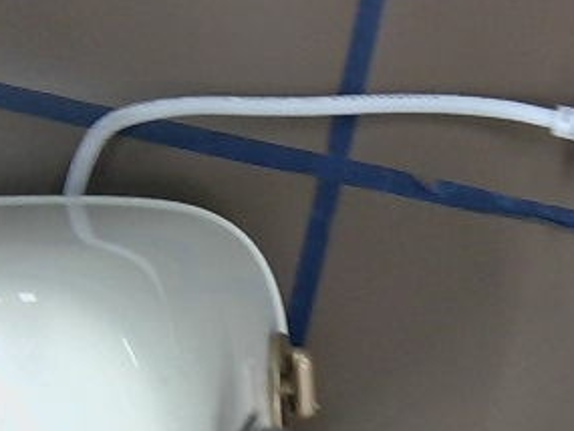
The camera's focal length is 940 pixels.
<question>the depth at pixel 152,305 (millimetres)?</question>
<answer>The camera is 242 millimeters from pixel 152,305.</answer>
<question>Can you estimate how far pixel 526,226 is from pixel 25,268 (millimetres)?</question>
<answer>Around 207 millimeters, point to point.</answer>
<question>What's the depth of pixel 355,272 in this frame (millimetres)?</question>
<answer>That's 379 millimeters.</answer>
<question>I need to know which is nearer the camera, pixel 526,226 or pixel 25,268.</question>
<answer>Pixel 25,268 is closer.</answer>
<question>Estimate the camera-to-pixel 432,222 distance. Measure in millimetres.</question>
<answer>Estimated at 373 millimeters.</answer>
